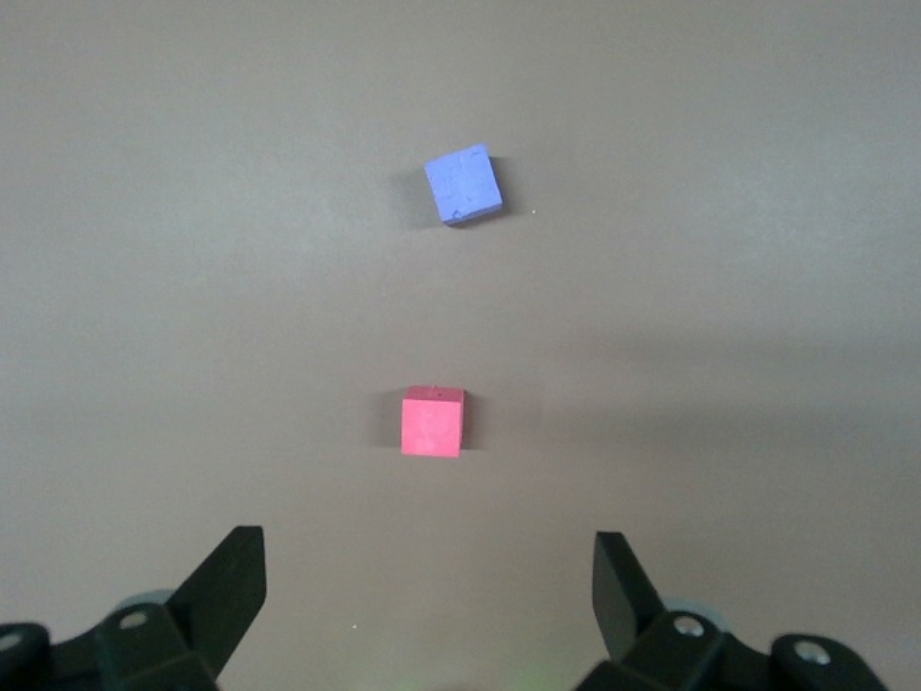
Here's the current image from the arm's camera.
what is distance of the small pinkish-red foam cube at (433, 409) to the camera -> 0.568 m.
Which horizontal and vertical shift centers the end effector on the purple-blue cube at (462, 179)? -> Right: 0.007 m; up: 0.193 m.
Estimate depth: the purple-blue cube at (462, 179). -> 0.530 m.
